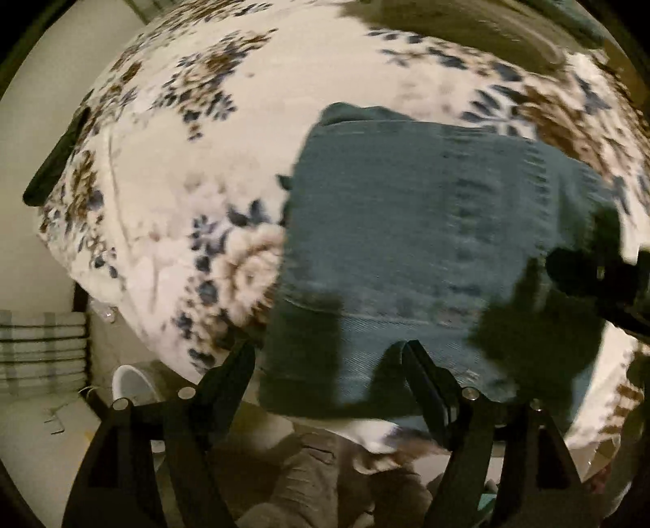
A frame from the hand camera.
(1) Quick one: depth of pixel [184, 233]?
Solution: About 22.5 centimeters.
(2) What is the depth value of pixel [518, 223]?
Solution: About 12.9 centimeters.
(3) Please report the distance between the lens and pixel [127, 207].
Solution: About 22.7 centimeters.
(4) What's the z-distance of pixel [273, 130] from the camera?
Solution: About 20.3 centimeters.
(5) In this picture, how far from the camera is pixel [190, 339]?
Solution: About 21.4 centimeters.
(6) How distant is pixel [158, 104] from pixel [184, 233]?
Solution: About 22.1 centimeters.
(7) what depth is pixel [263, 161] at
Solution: About 20.7 centimeters.
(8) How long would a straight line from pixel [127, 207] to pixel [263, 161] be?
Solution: About 18.9 centimeters.
